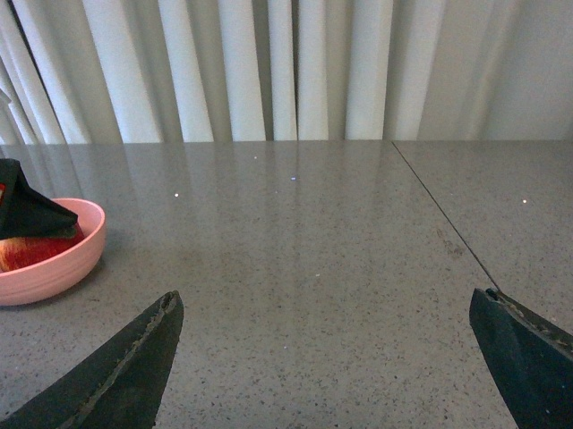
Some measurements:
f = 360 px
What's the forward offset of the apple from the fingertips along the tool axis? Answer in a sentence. That'd be 6.9 in.
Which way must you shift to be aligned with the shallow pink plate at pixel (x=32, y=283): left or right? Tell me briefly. From what I can see, left.
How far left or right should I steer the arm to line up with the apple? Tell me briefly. Maybe 9.5 in left.
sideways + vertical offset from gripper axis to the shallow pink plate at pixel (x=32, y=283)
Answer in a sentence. Shift 8.6 in left and 4.8 in down.
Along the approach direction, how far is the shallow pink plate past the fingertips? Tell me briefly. Still 5.8 in.
